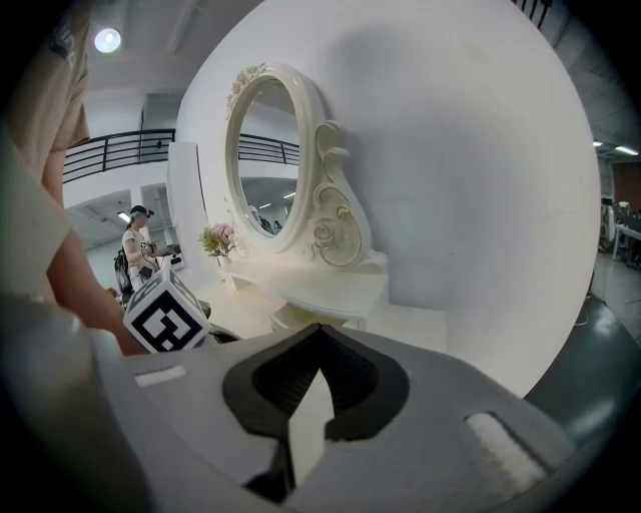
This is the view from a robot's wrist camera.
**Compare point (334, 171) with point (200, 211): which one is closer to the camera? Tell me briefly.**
Looking at point (334, 171) and point (200, 211), the camera sits closer to point (334, 171).

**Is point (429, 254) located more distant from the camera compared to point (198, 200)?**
No.

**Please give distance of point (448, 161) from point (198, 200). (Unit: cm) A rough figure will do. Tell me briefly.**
Point (448, 161) and point (198, 200) sit about 156 cm from each other.

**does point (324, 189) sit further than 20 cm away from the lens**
Yes.

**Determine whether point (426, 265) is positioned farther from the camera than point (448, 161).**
Yes.

